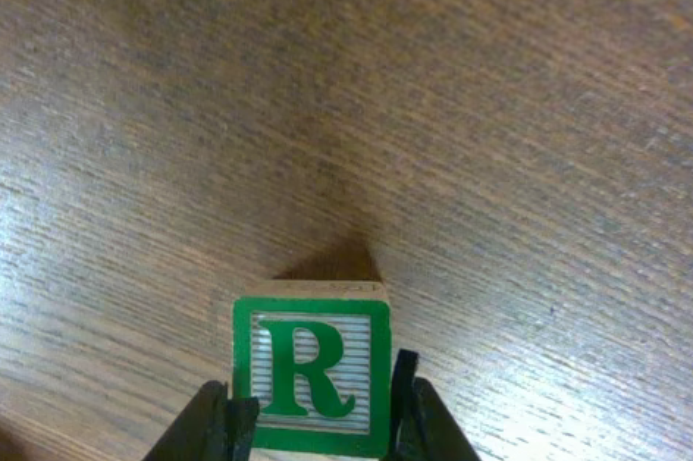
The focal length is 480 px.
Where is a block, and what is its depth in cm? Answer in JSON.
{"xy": [310, 323], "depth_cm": 9.0}
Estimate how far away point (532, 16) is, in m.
0.09
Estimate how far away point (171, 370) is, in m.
0.14
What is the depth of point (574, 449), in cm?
12.4
